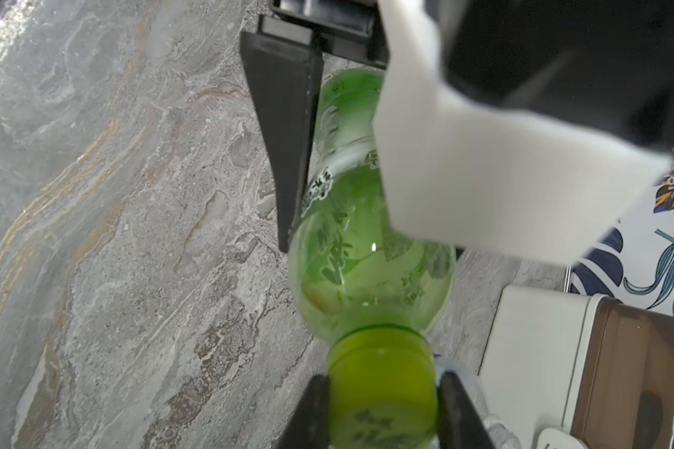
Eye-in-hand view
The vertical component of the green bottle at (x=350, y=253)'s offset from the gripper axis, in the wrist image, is 0.03 metres up.
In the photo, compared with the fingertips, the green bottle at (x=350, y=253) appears higher.
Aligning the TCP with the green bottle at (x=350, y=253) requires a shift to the left.
